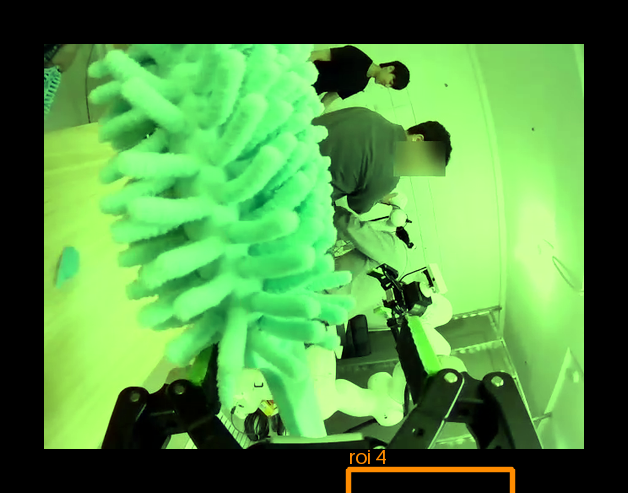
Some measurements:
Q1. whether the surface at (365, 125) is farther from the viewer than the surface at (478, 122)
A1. no

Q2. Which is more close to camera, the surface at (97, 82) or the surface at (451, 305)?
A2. the surface at (97, 82)

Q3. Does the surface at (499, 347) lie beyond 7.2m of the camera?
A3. no

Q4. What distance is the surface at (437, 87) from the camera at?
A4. 2.61m

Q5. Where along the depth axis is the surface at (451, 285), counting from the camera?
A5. 3.66m

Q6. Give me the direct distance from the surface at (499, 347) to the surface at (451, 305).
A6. 0.89m

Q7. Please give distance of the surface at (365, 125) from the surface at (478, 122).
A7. 2.15m

